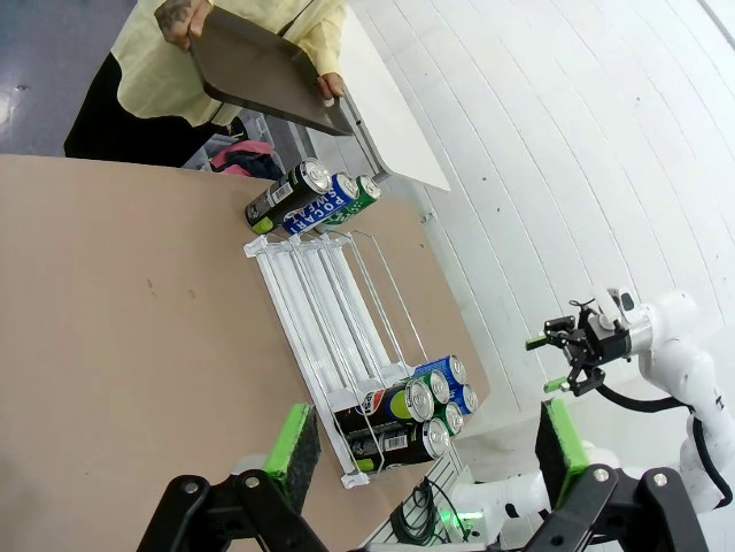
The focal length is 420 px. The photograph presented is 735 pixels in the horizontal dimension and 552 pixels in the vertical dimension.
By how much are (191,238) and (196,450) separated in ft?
0.867

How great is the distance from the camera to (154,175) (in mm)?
490

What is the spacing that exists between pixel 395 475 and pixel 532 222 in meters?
1.063

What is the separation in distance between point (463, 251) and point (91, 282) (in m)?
1.359

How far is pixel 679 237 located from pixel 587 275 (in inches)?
14.24

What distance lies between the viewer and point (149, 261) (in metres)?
0.444

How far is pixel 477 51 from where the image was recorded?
1395 millimetres

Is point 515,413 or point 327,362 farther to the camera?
point 515,413

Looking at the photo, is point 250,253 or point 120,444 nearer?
point 120,444

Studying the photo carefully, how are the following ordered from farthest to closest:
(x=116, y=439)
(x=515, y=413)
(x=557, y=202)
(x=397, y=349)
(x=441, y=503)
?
1. (x=515, y=413)
2. (x=557, y=202)
3. (x=441, y=503)
4. (x=397, y=349)
5. (x=116, y=439)

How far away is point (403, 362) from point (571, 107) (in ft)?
3.667

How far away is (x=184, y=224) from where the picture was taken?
0.506 metres

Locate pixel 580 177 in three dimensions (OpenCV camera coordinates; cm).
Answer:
(73.5, -35.6, 127.4)

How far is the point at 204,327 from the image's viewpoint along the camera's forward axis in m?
0.474

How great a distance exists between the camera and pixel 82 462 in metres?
0.292

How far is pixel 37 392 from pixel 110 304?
0.129m

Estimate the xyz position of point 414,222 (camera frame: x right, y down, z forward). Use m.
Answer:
(0.131, -0.162, 1.140)

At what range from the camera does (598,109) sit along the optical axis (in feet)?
3.924

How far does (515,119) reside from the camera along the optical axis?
53.81 inches

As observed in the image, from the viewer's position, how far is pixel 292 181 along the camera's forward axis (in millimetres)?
555

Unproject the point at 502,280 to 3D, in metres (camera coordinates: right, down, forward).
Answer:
(0.506, -0.005, 1.498)

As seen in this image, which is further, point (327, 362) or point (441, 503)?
point (441, 503)

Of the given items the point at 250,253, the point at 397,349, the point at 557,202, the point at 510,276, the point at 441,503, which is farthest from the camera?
the point at 510,276
